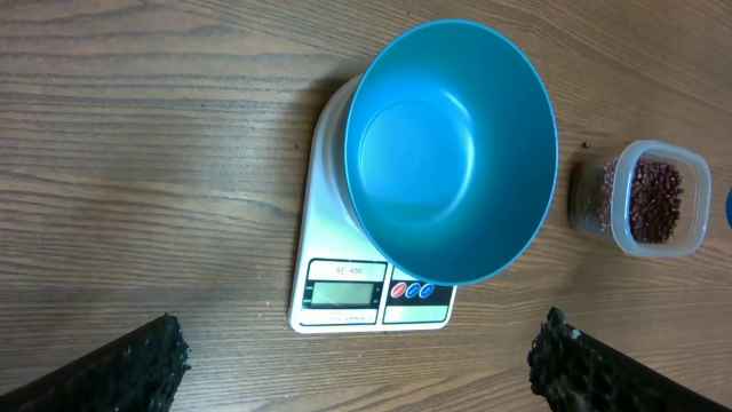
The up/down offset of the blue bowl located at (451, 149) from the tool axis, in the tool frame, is 2.0 cm down.
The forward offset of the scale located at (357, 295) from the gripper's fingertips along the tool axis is 17.1 cm.
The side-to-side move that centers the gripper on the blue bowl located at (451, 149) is 6.9 cm right.
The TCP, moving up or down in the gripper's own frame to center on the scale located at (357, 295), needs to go 12.7 cm down.
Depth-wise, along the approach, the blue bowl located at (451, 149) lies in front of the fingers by 22.6 cm.
